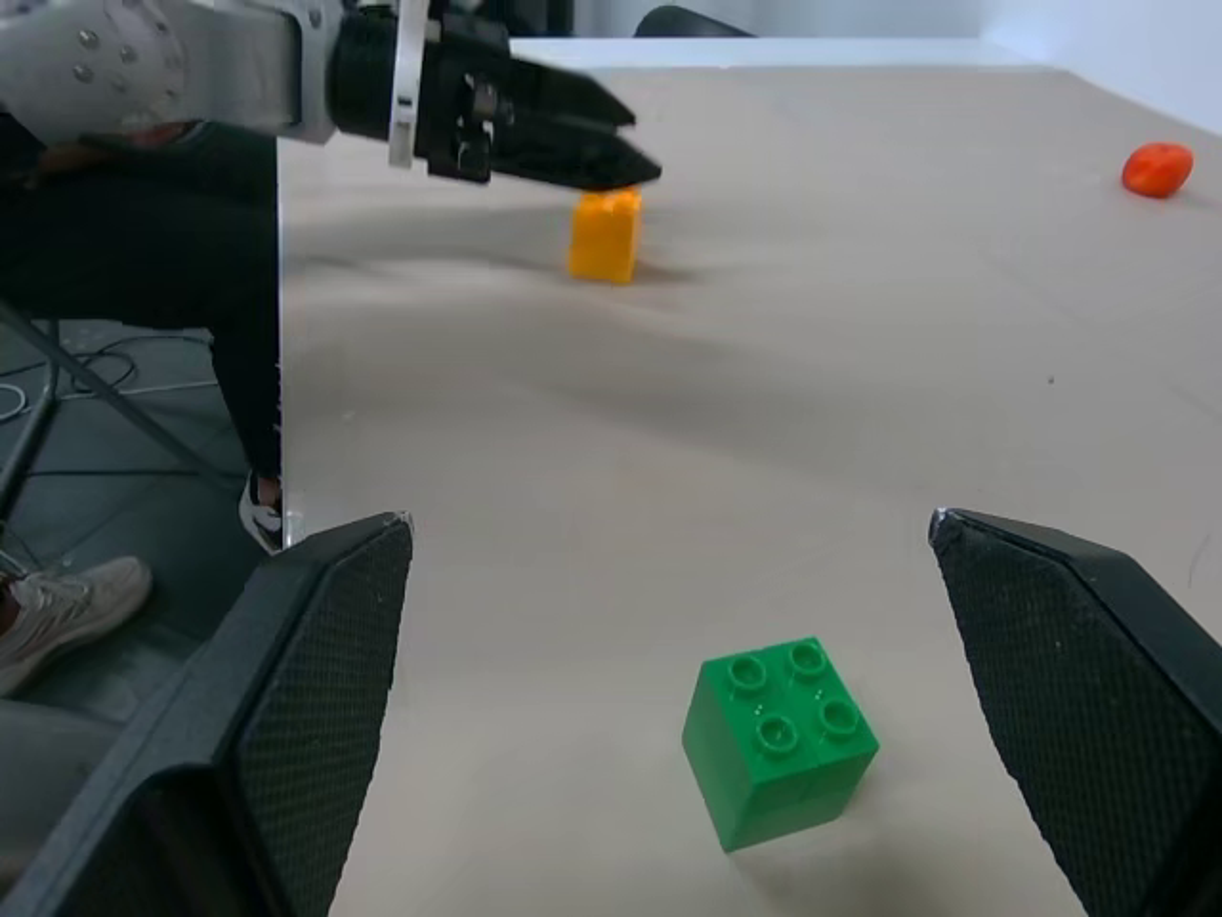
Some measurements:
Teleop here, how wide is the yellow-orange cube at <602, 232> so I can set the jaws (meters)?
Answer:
I'd say 0.032 m.
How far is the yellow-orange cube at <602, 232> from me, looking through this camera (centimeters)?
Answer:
About 36.0 cm.
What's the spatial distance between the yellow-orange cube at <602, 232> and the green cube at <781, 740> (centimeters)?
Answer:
Around 26.1 cm.
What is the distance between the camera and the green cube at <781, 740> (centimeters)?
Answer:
Depth: 16.4 cm.
